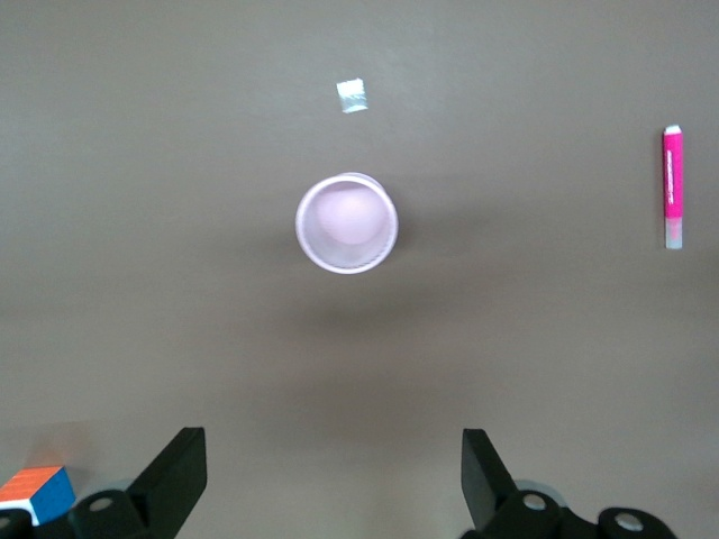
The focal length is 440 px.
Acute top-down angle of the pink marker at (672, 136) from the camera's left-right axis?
77°.
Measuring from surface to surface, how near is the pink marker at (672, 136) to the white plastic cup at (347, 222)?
11.4 in.
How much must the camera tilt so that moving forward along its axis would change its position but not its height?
74°.
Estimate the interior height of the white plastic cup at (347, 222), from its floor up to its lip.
3.6 in.
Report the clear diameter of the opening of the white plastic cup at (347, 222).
3.3 in.
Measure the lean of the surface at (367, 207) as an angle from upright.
87°.
